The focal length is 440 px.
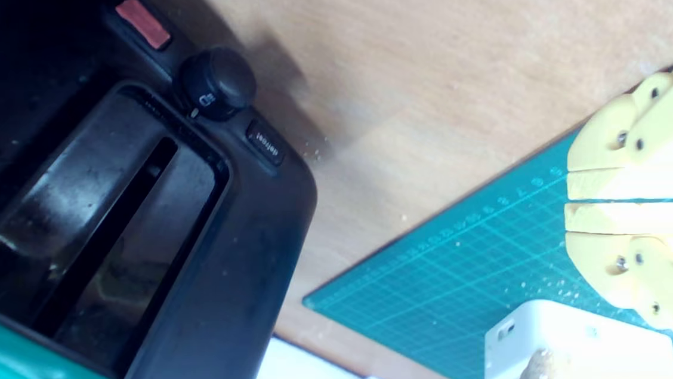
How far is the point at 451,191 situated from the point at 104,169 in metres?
0.25

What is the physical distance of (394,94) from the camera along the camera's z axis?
300mm

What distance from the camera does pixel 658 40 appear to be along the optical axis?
0.24 metres

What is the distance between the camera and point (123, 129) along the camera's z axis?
210 mm

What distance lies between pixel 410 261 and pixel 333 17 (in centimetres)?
24.4

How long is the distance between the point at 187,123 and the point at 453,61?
160 mm

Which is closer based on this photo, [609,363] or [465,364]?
[609,363]

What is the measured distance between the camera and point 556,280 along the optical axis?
0.39 meters

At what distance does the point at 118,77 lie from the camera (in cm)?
21.7

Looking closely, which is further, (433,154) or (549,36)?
(433,154)

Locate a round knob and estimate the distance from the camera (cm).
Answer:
(217, 82), 23.9 cm

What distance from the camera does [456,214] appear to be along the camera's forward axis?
0.36 metres

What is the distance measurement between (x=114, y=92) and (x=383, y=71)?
0.524 feet

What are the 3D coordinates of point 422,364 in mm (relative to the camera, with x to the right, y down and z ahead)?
(116, 237, 595)

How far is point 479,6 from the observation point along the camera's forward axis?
9.77 inches

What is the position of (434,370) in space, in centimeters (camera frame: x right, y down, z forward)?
(13.3, 24.6, 60.1)

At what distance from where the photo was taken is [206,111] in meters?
0.25

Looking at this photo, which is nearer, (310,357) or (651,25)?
(651,25)
